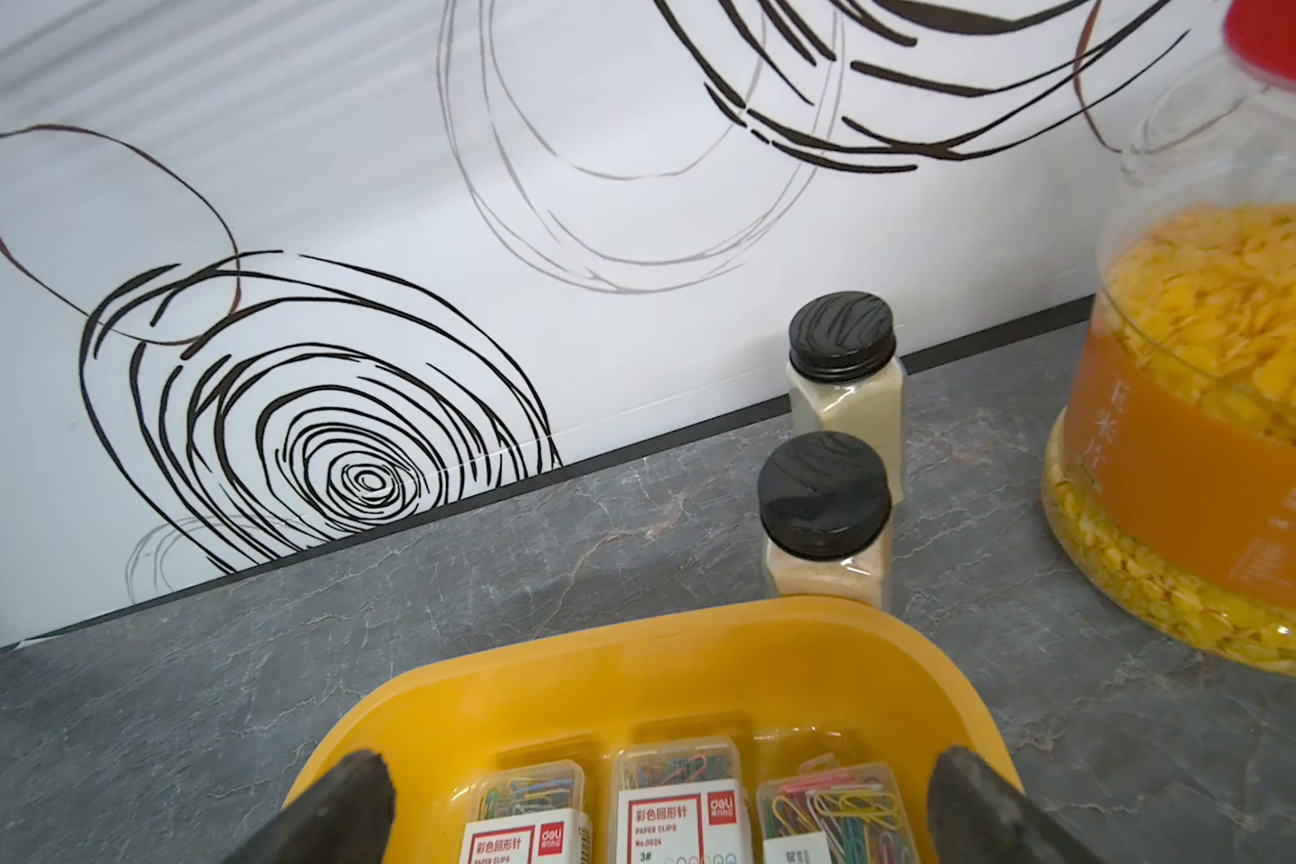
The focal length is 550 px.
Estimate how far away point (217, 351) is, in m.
0.35
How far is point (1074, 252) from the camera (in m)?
0.34
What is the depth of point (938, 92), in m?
0.28
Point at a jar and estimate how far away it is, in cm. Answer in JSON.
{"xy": [820, 478], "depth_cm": 18.3}
